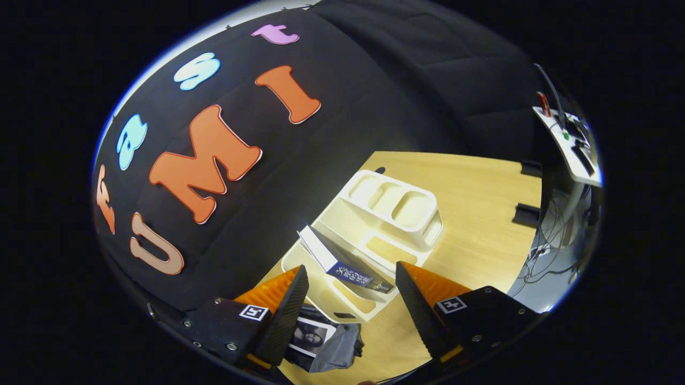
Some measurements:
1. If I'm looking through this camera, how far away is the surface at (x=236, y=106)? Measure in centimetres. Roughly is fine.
approximately 46 centimetres
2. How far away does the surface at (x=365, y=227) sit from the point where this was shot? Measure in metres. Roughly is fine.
approximately 0.50 metres
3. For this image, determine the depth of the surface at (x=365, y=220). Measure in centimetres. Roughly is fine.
approximately 46 centimetres
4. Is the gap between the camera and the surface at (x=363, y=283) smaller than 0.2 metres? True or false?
false
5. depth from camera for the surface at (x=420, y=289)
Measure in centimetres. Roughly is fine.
approximately 9 centimetres
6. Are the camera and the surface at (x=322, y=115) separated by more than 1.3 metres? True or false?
false
